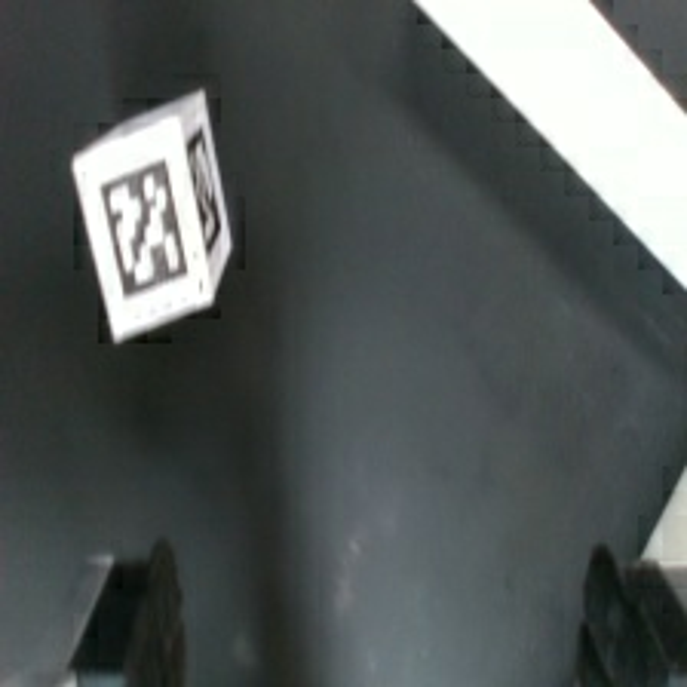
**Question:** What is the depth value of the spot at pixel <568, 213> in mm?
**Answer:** About 174 mm.

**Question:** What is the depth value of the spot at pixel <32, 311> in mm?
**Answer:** About 174 mm.

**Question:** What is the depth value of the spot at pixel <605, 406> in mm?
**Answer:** About 192 mm.

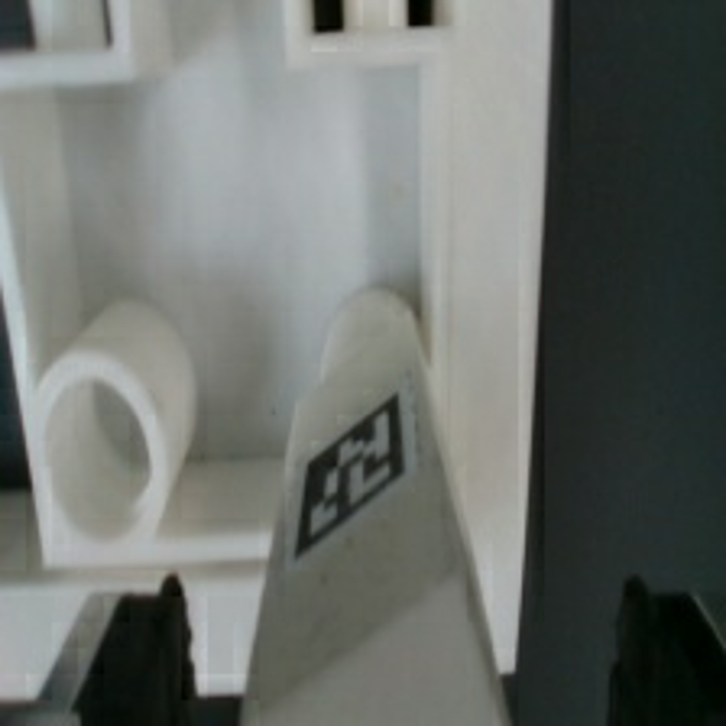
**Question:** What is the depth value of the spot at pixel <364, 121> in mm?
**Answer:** About 136 mm.

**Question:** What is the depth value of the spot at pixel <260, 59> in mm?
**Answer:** About 133 mm.

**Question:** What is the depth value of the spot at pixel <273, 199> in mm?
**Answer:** About 139 mm.

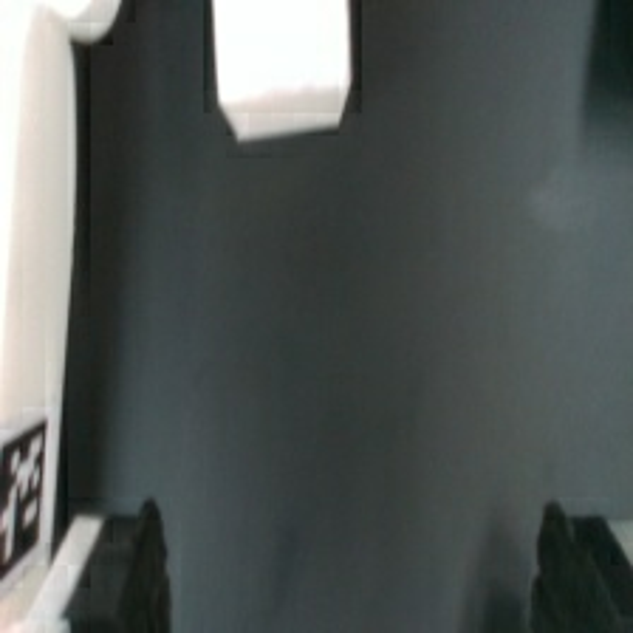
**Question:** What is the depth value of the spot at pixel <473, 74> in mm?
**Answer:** About 136 mm.

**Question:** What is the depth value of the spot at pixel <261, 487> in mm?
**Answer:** About 134 mm.

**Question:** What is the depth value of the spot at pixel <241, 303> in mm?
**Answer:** About 134 mm.

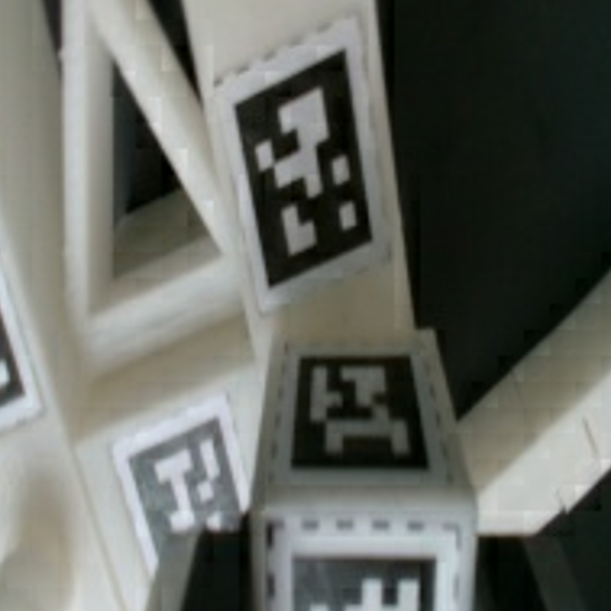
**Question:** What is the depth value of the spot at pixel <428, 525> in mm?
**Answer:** About 65 mm.

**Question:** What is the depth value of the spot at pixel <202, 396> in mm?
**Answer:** About 106 mm.

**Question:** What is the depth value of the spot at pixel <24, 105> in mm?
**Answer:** About 109 mm.

